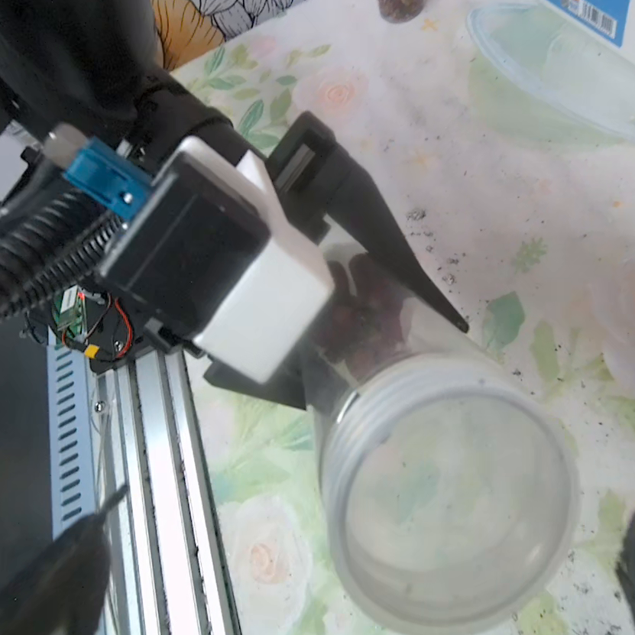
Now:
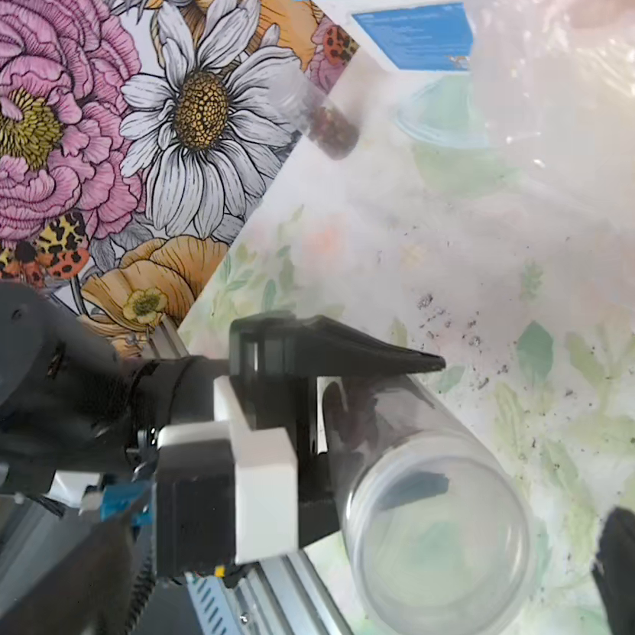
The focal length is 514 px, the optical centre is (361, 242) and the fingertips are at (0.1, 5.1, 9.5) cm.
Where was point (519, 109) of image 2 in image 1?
out of view
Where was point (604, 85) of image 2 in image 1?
out of view
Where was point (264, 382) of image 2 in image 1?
[297, 191]
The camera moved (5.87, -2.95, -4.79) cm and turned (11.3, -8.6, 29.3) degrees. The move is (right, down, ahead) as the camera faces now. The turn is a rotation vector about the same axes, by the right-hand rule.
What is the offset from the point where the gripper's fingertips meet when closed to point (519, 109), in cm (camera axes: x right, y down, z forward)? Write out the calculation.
In image 1: out of view, so can't triangulate
Depth by eye ≈ 21.3 cm
Right of the camera ≈ 6.6 cm
Down from the camera ≈ -5.1 cm
Offset = (right, down, depth) - fingertips = (6.6, -5.1, 21.3) - (0.1, 5.1, 9.5) = (6.5, -10.2, 11.8) cm
Between the fingers? no
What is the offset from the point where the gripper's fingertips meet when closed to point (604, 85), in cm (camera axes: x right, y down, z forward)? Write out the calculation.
In image 1: out of view, so can't triangulate
Depth by eye ≈ 17.8 cm
Right of the camera ≈ 8.4 cm
Down from the camera ≈ -5.1 cm
Offset = (right, down, depth) - fingertips = (8.4, -5.1, 17.8) - (0.1, 5.1, 9.5) = (8.3, -10.2, 8.3) cm
Between the fingers? no
